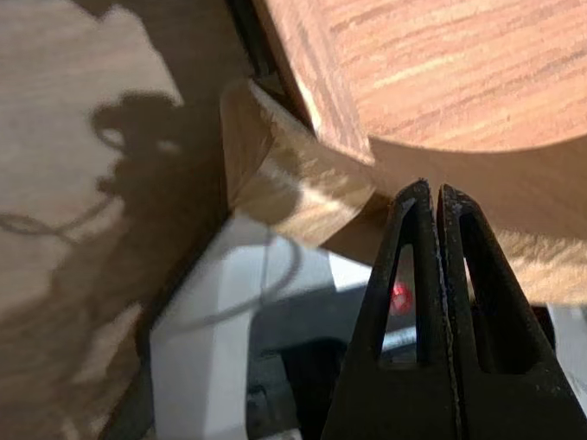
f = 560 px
Is the point at (x=128, y=188) located more distant from the camera compared to the point at (x=282, y=376)?
A) Yes B) No
A
From where this photo was taken, how far away is the point at (x=137, y=174)?
A) 116.0 cm B) 69.8 cm
B
what depth is the point at (x=26, y=354) at
A) 77.0 cm B) 259.8 cm C) 141.5 cm
A
Hey, which is nearer the camera, the point at (x=569, y=15) or the point at (x=197, y=73)?
A) the point at (x=569, y=15) B) the point at (x=197, y=73)
A
distance from camera to the point at (x=160, y=373)?
A) 36.6 cm B) 53.4 cm
B
Measure the point at (x=160, y=373) to the point at (x=137, y=174), straight line.
A) 43.6 cm B) 26.1 cm C) 72.9 cm D) 15.6 cm
B
Any idea how far the point at (x=569, y=15) is from the point at (x=26, y=354)?
A) 686.5 cm B) 329.5 cm C) 75.9 cm D) 158.1 cm
C
